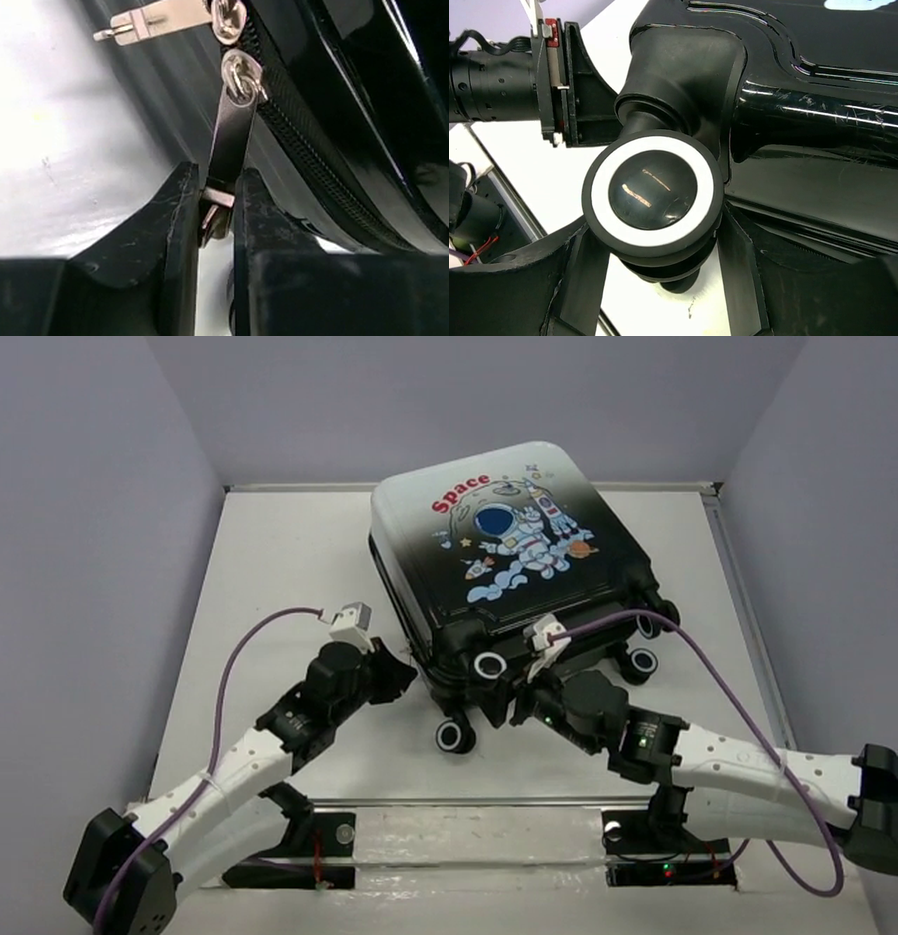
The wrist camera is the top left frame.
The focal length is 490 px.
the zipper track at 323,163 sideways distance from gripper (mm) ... right: 38
